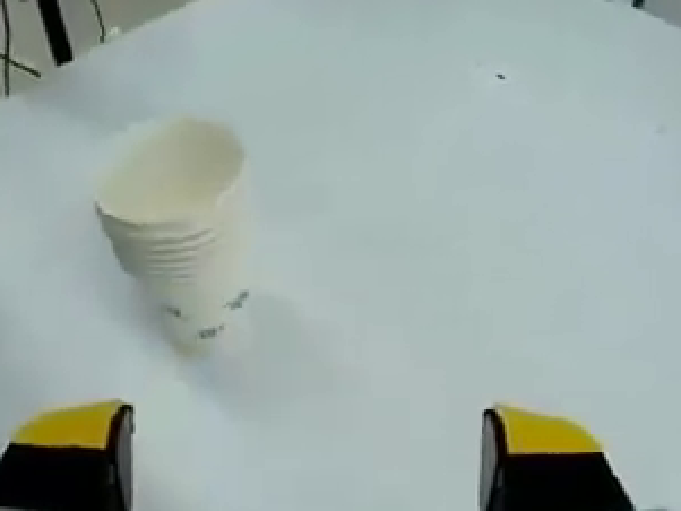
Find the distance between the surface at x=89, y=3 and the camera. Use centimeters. 271.7 centimeters
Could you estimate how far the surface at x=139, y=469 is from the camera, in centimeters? 21.2 centimeters
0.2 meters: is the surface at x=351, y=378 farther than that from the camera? yes
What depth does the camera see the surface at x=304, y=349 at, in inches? 10.6 inches
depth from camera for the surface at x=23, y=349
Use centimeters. 25.0 centimeters
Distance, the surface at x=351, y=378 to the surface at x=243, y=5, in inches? 24.3 inches
